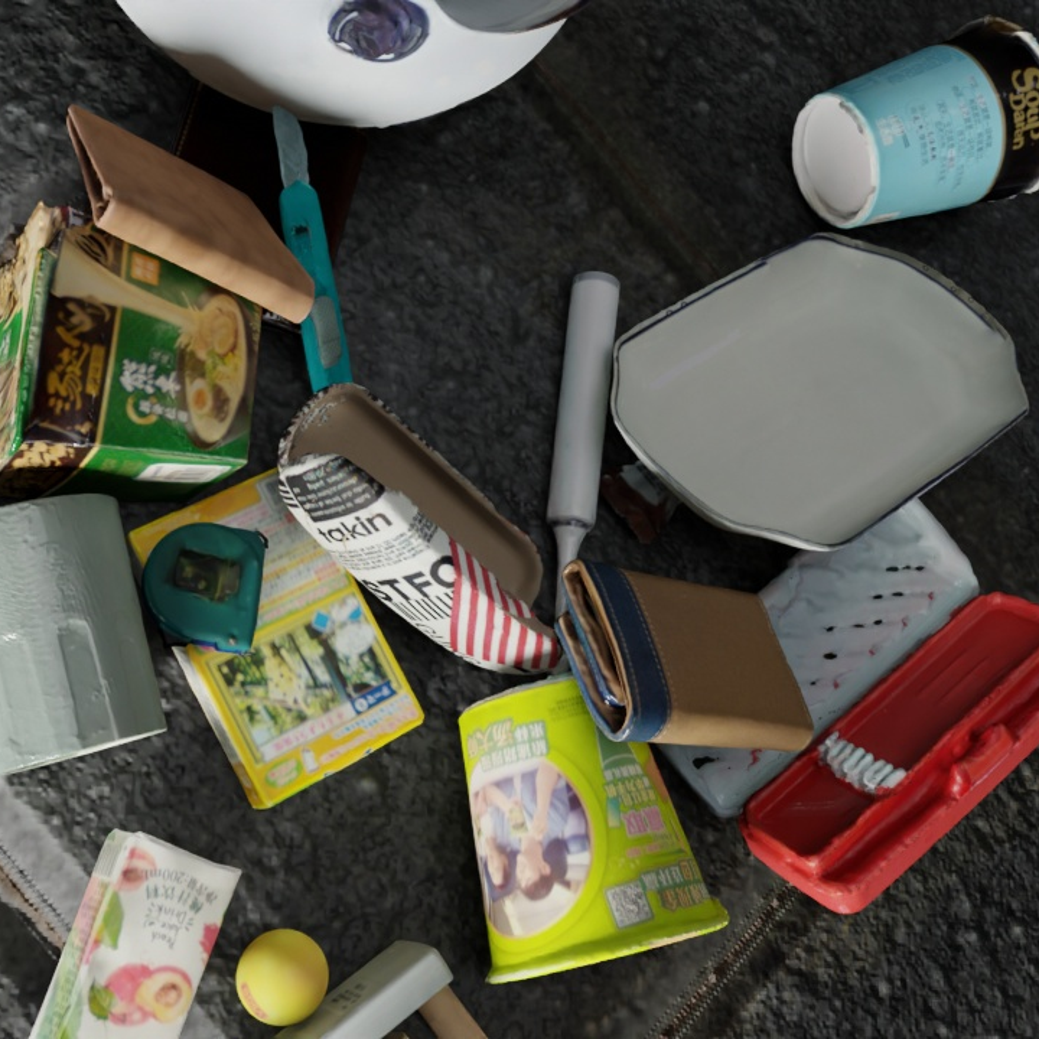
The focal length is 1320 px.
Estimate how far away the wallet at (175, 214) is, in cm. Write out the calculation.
Opposite edges: (78, 161), (314, 284)
Physical span ≈ 11.8 cm
Apparent span = √((314 - 78)² + (284 - 161)²) = 266 px
Depth = focal length × physical span / apparent span = 1320 × 11.8 / 266 = 58.6 cm
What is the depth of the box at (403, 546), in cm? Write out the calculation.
Opposite edges: (293, 418), (557, 665)
Physical span ≈ 16.9 cm
Apparent span = √((557 - 293)² + (665 - 418)²) = 362 px
Depth = focal length × physical span / apparent span = 1320 × 16.9 / 362 = 61.6 cm
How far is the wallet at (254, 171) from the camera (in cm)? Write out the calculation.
Opposite edges: (175, 143), (354, 196)
Physical span ≈ 9.5 cm
Apparent span = √((354 - 175)² + (196 - 143)²) = 187 px
Depth = focal length × physical span / apparent span = 1320 × 9.5 / 187 = 67.1 cm
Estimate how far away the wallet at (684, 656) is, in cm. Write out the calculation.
Opposite edges: (566, 656), (785, 656)
Physical span ≈ 10.1 cm
Apparent span = 785 - 566 = 219 px
Depth = focal length × physical span / apparent span = 1320 × 10.1 / 219 = 60.9 cm
